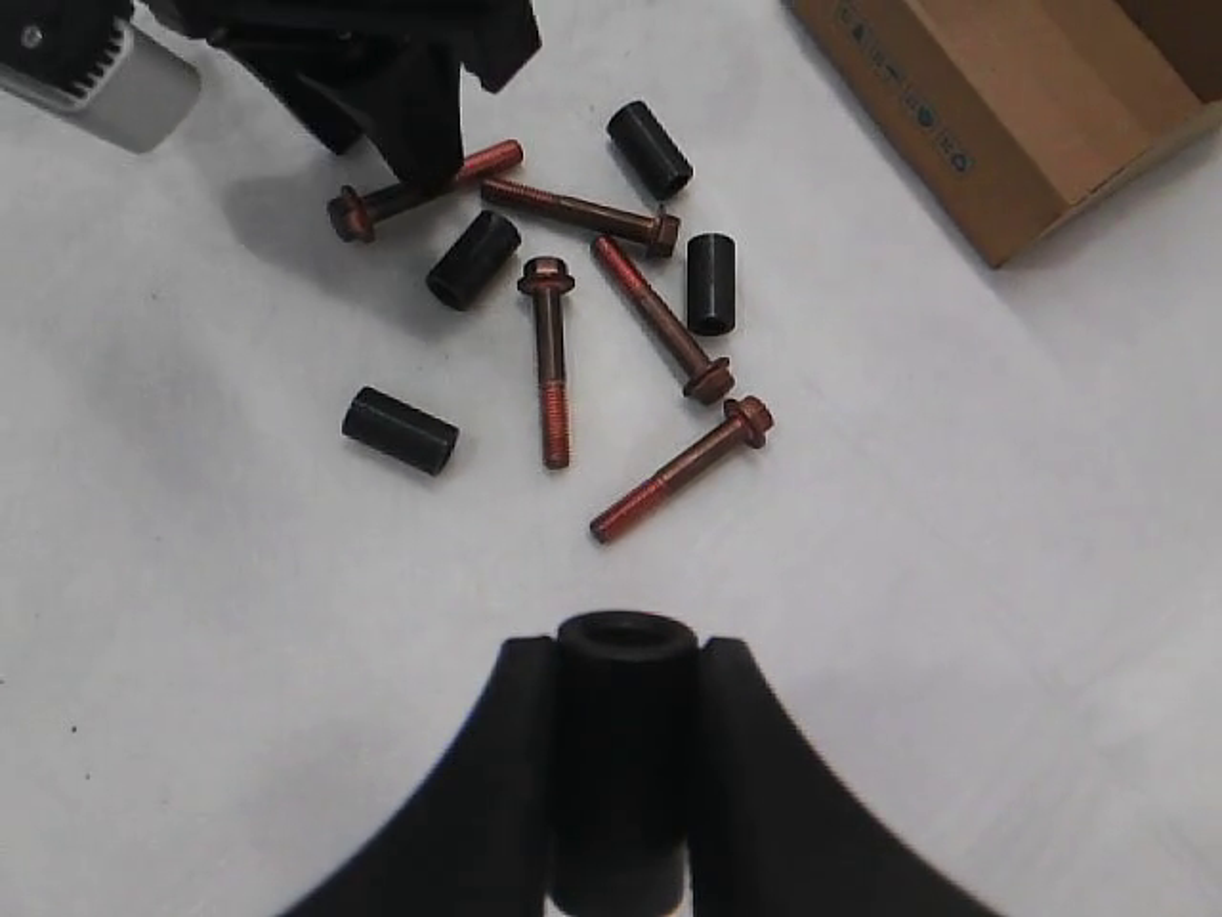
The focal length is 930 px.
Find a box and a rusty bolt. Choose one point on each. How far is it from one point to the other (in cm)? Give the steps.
Box: pixel (974, 119), depth ~ 33.7 cm
Rusty bolt: pixel (655, 234), depth ~ 33.8 cm
Offset in the image plane ~ 12.2 cm
Depth offset = 33.8 - 33.7 = 0.1 cm
Total distance = sqrt(offset in the image plane**2 + depth offset**2) = sqrt(12.2**2 + 0.1**2) = 12.2 cm
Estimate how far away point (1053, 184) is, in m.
0.328
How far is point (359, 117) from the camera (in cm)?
26.9
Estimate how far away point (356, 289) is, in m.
0.330
